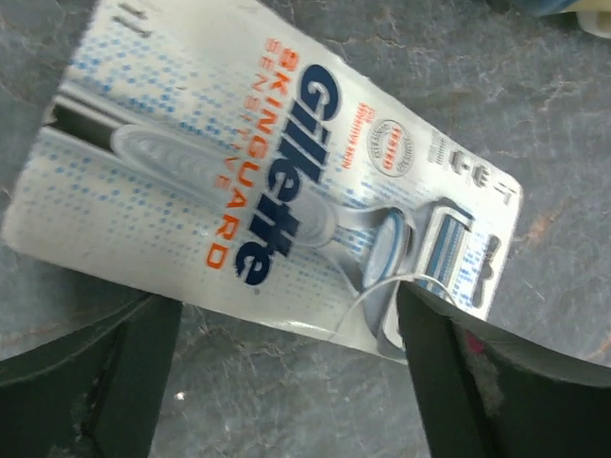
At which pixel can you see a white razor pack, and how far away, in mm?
(262, 181), 141 mm

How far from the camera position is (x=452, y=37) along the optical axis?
21.6 centimetres

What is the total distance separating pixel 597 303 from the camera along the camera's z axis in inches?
11.28

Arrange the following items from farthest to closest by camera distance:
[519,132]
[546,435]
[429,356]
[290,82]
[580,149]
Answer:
[580,149]
[519,132]
[290,82]
[429,356]
[546,435]

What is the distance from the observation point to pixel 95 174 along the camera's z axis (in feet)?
0.38

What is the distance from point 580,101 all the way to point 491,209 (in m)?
0.14

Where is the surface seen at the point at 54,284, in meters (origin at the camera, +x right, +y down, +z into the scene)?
(-0.083, 0.018, 0.133)

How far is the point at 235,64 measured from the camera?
0.14m

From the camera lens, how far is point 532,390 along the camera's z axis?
6.8cm

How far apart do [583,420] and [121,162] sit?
0.12m

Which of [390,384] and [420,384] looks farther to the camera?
[390,384]

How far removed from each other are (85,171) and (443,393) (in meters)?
0.11

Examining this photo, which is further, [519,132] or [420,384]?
[519,132]

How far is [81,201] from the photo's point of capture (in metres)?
0.12

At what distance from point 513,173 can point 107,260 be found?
0.22 meters

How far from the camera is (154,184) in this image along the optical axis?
4.87 inches

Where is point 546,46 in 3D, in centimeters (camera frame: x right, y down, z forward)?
(14.5, -11.0, 25.3)

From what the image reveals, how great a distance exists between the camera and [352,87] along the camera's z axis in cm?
16.2
